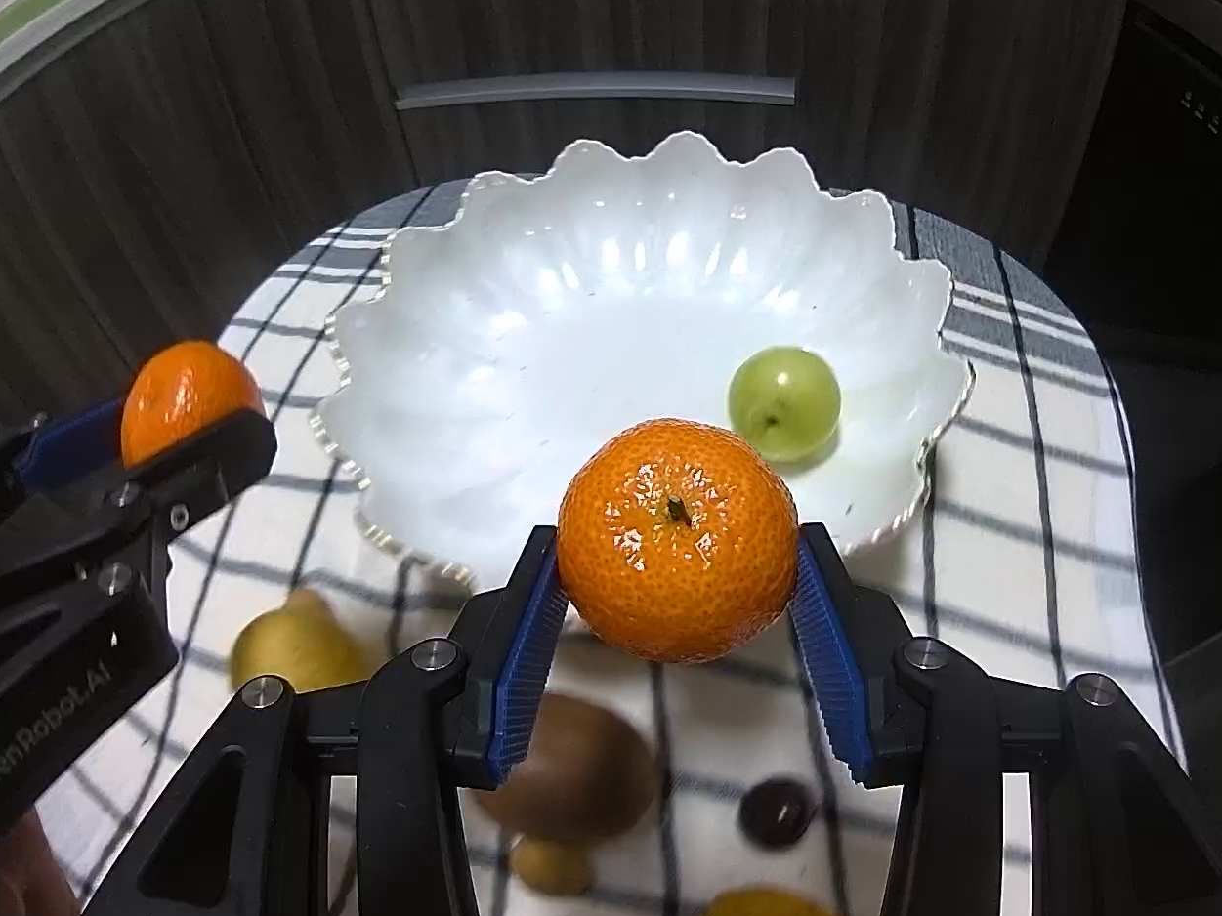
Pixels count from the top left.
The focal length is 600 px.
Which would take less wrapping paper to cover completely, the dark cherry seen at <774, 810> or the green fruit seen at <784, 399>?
The dark cherry.
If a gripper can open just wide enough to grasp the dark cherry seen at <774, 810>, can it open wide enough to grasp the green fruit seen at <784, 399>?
No.
